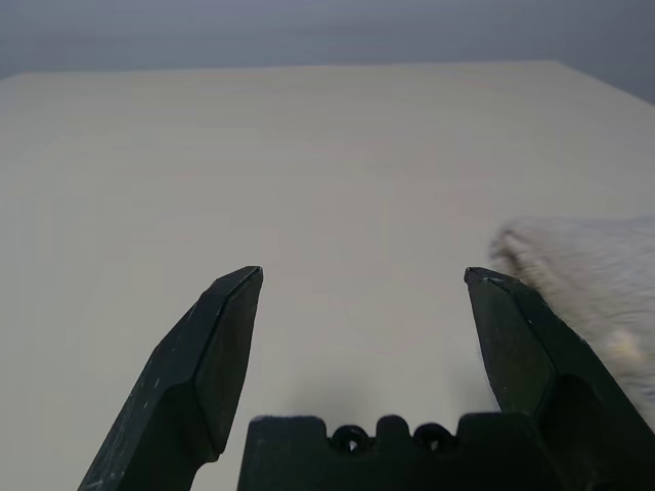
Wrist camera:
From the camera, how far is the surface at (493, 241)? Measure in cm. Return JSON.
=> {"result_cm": 30.0}
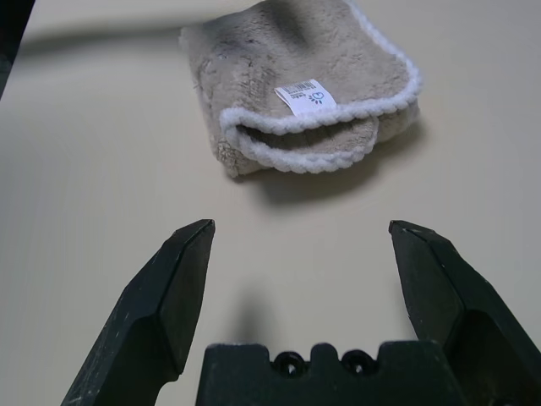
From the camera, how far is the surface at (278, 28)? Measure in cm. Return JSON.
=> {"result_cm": 23.5}
